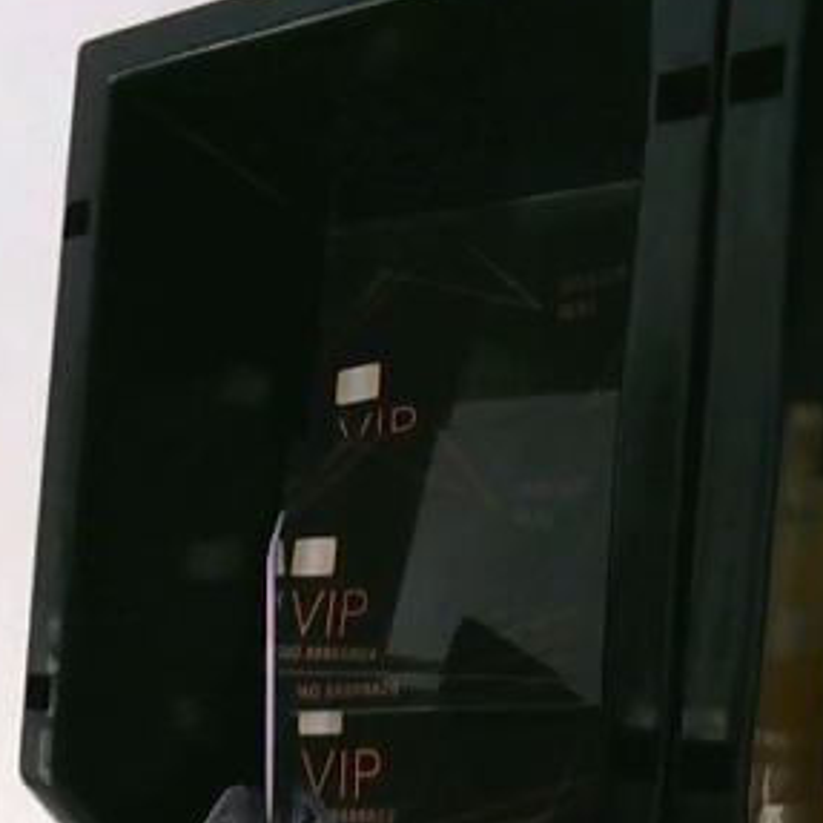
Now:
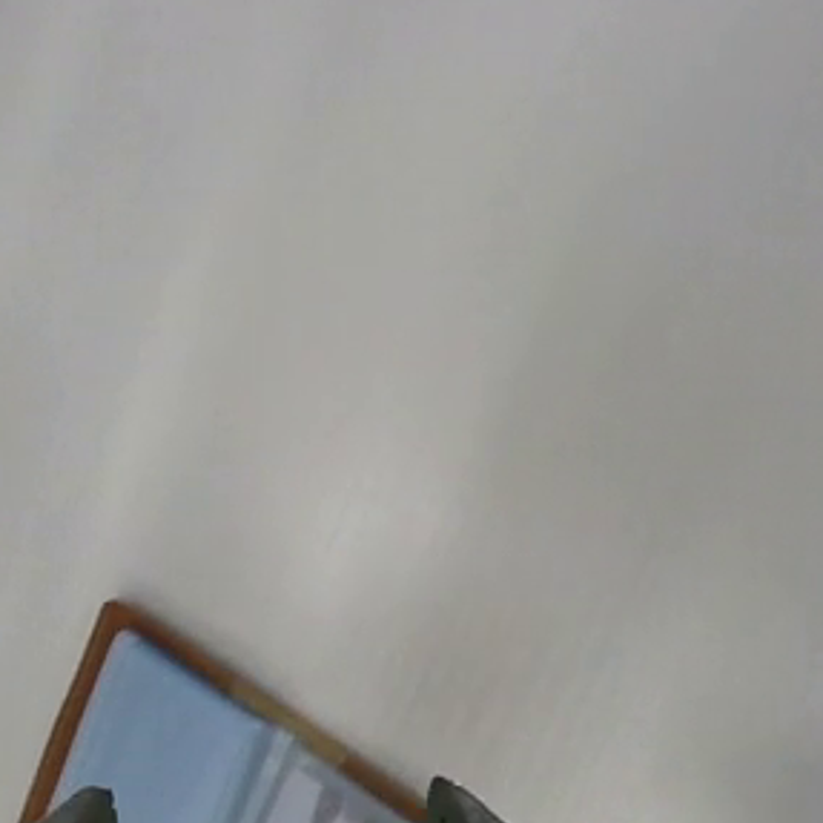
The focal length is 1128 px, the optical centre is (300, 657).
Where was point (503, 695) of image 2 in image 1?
out of view
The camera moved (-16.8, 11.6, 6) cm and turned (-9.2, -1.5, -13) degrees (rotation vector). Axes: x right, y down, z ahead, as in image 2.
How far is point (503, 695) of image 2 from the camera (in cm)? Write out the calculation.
Match in image 1: out of view, so can't triangulate
Estimated depth ≈ 28.6 cm
